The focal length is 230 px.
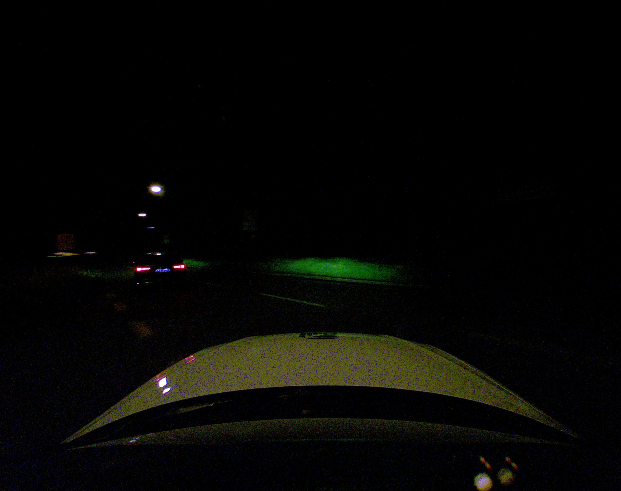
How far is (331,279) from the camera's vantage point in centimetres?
1057

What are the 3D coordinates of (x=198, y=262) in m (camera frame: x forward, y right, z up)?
(23.99, -11.97, -1.87)

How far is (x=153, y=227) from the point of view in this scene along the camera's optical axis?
5992 cm

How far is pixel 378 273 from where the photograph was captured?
362 inches

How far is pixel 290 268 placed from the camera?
12933 millimetres

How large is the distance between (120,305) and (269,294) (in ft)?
14.3

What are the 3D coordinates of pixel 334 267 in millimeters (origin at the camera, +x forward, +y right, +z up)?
(10643, 915, -1069)

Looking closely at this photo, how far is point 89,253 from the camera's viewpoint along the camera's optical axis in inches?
2914

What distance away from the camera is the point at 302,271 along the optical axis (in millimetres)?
12259

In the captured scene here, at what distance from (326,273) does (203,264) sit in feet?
51.1

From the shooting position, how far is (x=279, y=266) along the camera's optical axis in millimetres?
13858

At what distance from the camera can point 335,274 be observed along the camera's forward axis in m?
10.7

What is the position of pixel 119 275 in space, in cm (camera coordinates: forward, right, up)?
(1760, -1477, -234)

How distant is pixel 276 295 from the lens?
7707 millimetres
